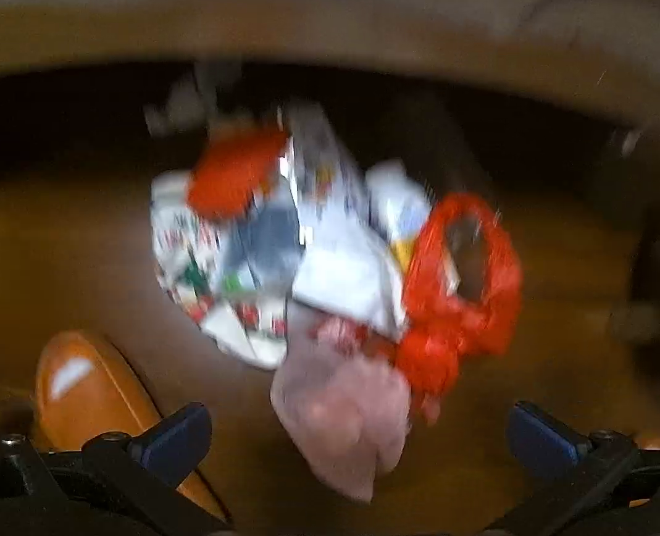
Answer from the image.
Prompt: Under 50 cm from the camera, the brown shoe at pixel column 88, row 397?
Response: yep

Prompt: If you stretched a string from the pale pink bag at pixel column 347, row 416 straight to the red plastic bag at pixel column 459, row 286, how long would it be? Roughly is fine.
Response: 15 cm

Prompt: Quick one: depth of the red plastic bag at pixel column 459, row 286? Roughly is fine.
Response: 40 cm

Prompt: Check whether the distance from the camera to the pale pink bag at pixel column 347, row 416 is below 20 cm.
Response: nope

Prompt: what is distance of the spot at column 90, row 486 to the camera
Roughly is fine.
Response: 8 cm

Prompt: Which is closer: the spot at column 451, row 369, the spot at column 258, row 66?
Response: the spot at column 451, row 369

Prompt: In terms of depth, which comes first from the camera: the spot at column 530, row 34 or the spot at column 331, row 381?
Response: the spot at column 530, row 34

